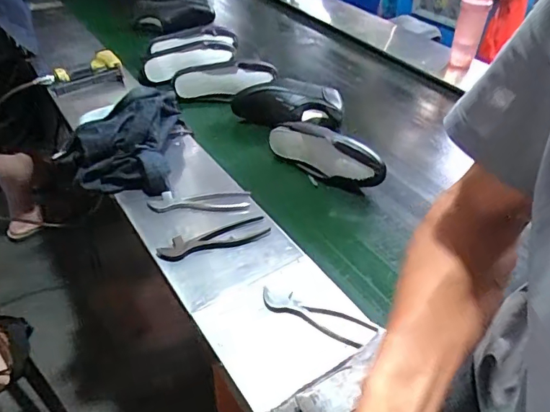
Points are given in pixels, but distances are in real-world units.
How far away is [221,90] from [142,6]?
0.568 m

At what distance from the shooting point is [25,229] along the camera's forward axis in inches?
69.45

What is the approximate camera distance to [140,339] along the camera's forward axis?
149.2 cm

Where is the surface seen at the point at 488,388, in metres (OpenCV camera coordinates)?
(0.179, 0.154, 0.375)

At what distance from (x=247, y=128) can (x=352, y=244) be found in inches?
18.49

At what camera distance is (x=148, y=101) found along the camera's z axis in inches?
39.82

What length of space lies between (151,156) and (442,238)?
73.5 cm

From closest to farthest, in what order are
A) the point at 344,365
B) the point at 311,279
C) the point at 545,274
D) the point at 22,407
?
1. the point at 545,274
2. the point at 344,365
3. the point at 311,279
4. the point at 22,407

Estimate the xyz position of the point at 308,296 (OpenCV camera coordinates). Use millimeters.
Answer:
(55, 147, 746)

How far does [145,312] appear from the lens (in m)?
1.534

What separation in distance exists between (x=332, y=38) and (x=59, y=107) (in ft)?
3.023

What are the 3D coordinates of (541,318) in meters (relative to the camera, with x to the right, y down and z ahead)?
(0.163, 0.069, 0.270)

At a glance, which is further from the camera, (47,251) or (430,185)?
(47,251)

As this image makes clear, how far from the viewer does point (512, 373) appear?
0.375 meters

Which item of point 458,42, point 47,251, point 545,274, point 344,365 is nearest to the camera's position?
point 545,274

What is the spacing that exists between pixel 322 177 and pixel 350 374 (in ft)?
1.637

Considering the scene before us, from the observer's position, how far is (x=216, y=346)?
700 mm

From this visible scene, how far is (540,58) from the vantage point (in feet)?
0.923

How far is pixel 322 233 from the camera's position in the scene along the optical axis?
93.0cm

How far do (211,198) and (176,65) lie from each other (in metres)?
0.582

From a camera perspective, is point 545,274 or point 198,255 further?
point 198,255

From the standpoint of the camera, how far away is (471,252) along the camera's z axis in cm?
37.6

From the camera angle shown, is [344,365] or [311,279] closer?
[344,365]
